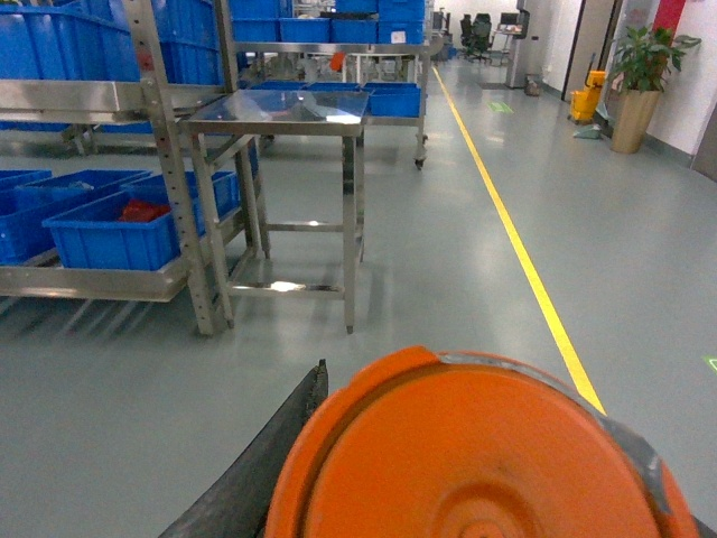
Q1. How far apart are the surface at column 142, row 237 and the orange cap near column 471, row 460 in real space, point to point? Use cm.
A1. 150.2

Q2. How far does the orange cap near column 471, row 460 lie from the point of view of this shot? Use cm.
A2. 7.3

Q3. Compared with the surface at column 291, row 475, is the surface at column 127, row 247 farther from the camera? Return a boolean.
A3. True

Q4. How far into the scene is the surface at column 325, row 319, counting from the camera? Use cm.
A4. 184.2

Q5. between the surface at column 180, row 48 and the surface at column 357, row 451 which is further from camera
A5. surface at column 180, row 48

